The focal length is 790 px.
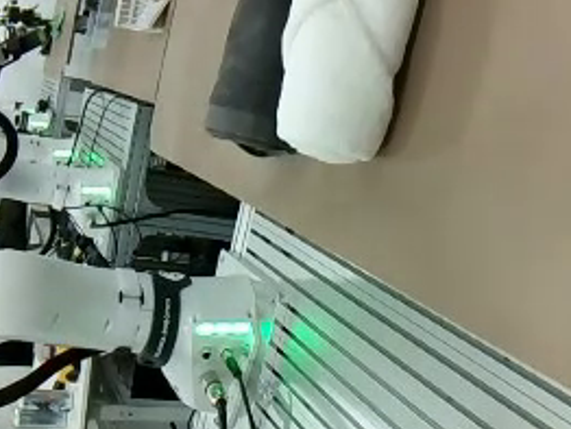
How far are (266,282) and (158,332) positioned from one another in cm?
16.9

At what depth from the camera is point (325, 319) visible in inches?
36.48

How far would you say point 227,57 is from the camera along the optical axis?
68.8cm

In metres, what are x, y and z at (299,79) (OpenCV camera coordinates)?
(0.009, -0.093, 0.538)

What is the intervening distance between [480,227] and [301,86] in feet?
0.534

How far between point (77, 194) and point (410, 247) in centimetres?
180.7

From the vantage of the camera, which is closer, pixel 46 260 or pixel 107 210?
pixel 46 260

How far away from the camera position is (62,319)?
37.78 inches

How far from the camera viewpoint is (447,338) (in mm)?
706

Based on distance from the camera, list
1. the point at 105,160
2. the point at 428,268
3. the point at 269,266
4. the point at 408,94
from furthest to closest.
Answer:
the point at 105,160 → the point at 269,266 → the point at 408,94 → the point at 428,268

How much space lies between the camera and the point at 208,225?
2278mm

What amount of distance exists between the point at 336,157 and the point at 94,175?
1786 mm

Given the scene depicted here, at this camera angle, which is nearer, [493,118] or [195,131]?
[493,118]

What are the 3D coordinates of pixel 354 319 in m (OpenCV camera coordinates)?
(0.076, 0.116, 0.870)

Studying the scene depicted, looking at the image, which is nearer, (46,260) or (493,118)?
(493,118)

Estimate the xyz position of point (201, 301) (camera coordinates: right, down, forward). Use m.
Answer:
(-0.115, 0.118, 1.069)

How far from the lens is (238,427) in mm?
1079

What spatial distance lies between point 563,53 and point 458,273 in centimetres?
14.6

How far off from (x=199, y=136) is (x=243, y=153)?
0.157 meters

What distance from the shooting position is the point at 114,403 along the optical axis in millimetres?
2405

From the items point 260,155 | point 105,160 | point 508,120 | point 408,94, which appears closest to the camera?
point 508,120

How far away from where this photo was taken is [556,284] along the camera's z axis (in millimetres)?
390

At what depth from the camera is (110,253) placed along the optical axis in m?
2.136
